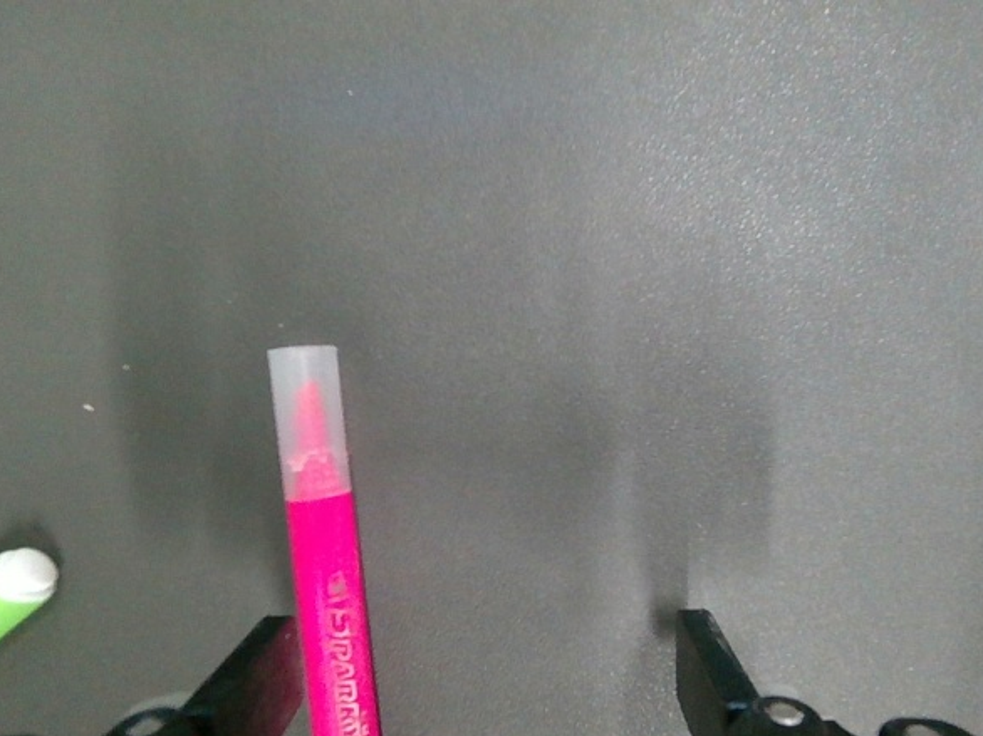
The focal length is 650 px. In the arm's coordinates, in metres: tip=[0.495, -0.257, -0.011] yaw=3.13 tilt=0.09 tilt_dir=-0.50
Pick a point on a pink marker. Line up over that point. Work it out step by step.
Pink marker: pixel (327, 562)
Going straight down, the gripper lands at: (491, 655)
Error right in the image: about -0.031 m
Error up in the image: about 0.031 m
Image right, in the arm's axes = (cos(yaw), sin(yaw)) = (cos(3.13), sin(3.13)) = (-1.000, 0.012)
Image up, in the arm's axes = (-sin(yaw), cos(yaw)) = (-0.012, -1.000)
Move = error right * image right + error up * image up = -0.031 * (-1.000, 0.012) + 0.031 * (-0.012, -1.000) = (0.031, -0.031) m
Target = tip + move = (0.495, -0.257) + (0.031, -0.031) = (0.526, -0.288) m
Distance to move = sqrt(0.031^2 + (-0.031)^2) = 0.044 m
Already lined up (within 0.02 m)? 0.044 >= 0.02, so no
